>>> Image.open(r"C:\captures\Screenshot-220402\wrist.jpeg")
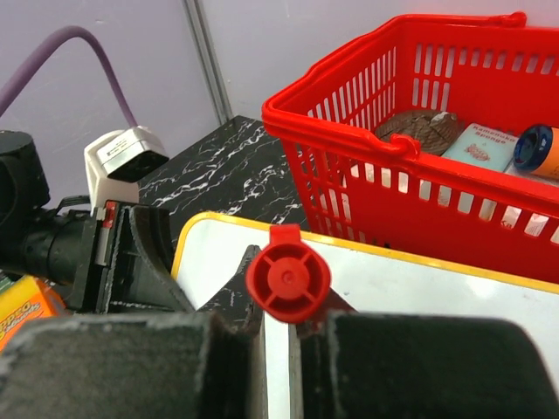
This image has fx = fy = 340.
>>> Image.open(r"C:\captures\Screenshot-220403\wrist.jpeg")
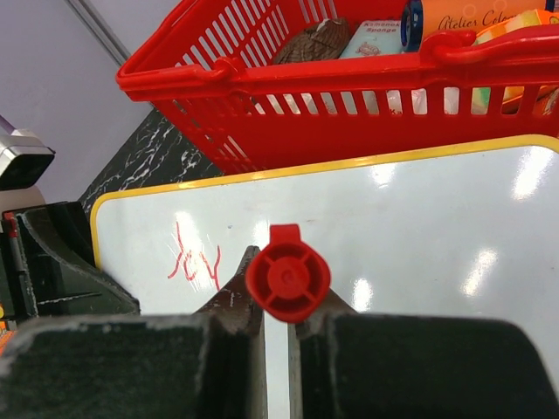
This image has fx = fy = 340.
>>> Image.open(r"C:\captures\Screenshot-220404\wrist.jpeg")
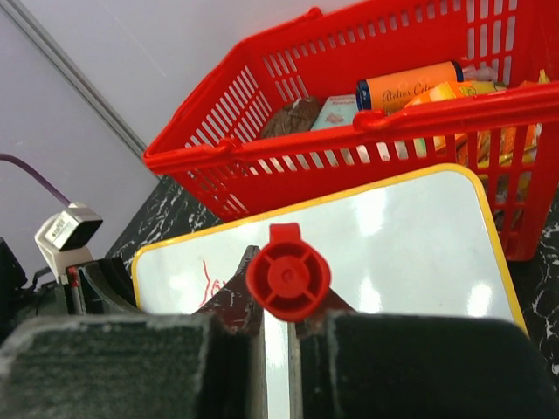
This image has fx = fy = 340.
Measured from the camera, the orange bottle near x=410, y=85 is 455 mm away.
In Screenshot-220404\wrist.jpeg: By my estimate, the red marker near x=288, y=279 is 64 mm from the camera.
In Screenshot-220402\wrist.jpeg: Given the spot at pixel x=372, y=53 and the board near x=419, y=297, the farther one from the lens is the spot at pixel x=372, y=53.
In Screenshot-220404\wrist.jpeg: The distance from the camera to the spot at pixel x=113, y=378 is 31 mm.
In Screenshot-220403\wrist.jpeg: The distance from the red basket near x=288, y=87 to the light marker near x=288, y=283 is 195 mm.
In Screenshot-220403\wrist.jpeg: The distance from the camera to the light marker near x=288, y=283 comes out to 64 mm.
